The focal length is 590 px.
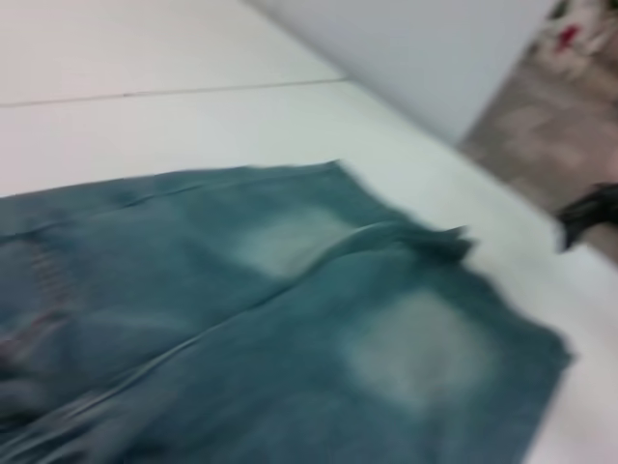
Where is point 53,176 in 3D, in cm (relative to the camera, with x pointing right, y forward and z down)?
(-17.4, 41.4, -4.1)

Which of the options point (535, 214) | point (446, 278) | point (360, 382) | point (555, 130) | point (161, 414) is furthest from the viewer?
point (555, 130)

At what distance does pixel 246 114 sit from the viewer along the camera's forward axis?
0.646 metres

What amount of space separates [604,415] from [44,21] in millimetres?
637

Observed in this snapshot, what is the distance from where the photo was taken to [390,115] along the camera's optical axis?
2.868ft

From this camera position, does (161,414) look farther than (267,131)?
No

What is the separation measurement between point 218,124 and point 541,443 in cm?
40.5

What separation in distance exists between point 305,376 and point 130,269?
12.9 centimetres

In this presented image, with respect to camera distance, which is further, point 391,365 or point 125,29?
point 125,29

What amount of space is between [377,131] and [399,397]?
0.469 meters

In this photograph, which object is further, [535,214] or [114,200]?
[535,214]

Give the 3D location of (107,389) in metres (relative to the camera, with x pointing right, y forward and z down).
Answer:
(-0.098, 0.300, 0.078)

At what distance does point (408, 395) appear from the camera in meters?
0.405

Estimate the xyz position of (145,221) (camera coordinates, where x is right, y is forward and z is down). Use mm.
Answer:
(-110, 412, -9)

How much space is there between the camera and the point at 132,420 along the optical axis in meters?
0.293

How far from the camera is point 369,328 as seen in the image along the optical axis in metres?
0.440

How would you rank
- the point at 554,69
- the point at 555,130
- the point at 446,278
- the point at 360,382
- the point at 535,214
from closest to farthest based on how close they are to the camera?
the point at 360,382 < the point at 446,278 < the point at 535,214 < the point at 555,130 < the point at 554,69

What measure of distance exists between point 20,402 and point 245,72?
21.72 inches

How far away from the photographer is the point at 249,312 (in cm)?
39.1

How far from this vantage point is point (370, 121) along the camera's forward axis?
81.4 cm

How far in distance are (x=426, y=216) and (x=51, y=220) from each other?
0.407 meters

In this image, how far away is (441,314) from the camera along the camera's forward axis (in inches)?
19.84

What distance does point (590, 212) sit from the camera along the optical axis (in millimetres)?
572
